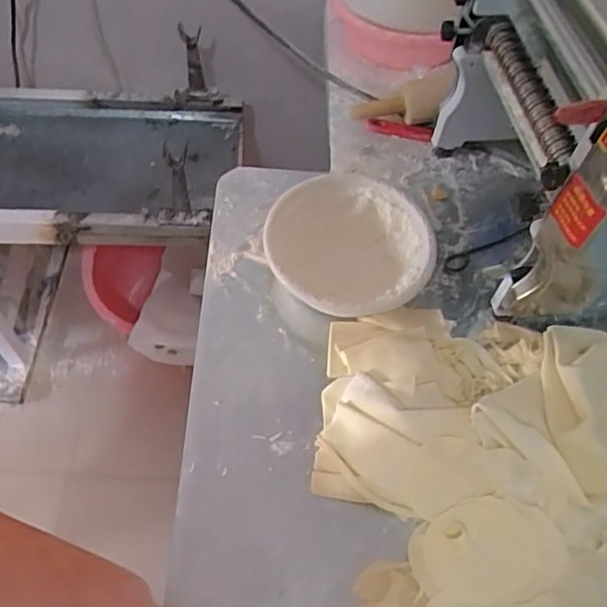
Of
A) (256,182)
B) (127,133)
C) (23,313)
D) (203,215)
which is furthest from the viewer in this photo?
(23,313)

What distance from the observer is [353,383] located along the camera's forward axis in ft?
2.051

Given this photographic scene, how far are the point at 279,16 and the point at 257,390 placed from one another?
0.908 metres

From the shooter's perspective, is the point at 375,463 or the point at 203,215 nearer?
the point at 375,463

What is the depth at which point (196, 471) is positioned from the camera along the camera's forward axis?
0.587 meters

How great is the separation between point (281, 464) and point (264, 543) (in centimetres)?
7.8

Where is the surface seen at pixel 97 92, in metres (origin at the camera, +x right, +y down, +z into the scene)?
(-0.424, -0.434, 1.211)

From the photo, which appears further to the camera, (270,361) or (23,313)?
(23,313)

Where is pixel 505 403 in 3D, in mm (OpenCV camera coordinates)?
(207, 103, 601)

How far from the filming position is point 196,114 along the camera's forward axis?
1266 mm

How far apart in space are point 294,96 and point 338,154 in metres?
0.454

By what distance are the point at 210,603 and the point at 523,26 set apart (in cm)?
68.0

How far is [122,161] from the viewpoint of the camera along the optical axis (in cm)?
123.3

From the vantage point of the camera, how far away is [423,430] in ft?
1.881

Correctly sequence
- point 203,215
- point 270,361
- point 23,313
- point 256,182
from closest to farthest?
point 270,361 → point 256,182 → point 203,215 → point 23,313

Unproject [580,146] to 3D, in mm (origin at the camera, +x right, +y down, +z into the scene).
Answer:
(225, -127, 478)

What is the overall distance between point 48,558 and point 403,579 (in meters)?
0.385

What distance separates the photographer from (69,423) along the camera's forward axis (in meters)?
1.473

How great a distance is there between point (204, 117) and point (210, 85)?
0.074m

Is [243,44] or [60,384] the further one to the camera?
[60,384]

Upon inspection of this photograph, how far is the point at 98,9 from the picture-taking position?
112.2 cm

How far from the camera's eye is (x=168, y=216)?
1.036 m

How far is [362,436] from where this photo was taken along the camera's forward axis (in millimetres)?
587
